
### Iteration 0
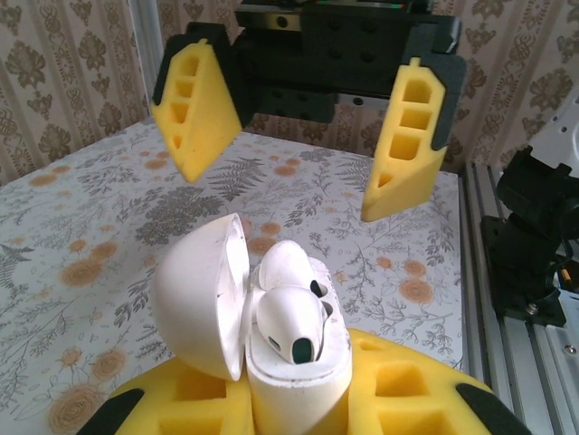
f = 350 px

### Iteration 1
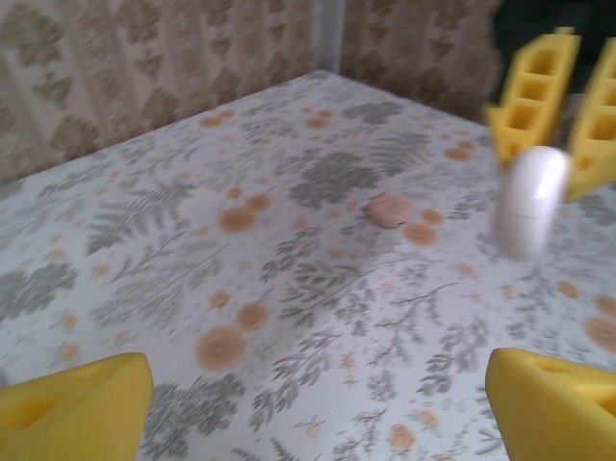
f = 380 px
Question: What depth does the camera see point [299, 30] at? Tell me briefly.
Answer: About 786 mm from the camera.

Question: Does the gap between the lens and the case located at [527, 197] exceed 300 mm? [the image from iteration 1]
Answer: no

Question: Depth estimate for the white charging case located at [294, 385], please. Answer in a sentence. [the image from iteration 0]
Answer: That's 58 mm.

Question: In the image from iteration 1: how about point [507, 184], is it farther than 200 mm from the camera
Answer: no

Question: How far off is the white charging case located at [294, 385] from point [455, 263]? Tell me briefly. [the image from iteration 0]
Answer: Estimated: 462 mm.

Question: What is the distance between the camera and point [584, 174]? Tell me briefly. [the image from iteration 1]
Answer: About 151 mm from the camera.

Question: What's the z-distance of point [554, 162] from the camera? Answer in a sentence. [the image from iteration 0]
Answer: I'd say 360 mm.

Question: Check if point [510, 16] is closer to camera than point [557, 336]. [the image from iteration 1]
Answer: yes

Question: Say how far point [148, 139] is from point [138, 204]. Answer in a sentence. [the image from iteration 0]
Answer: That's roughly 255 mm.

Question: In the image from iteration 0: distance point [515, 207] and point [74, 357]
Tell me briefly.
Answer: Around 492 mm.

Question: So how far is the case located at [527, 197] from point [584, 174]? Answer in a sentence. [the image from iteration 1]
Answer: It comes to 35 mm.

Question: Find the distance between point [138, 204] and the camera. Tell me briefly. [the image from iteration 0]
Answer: Looks like 541 mm.

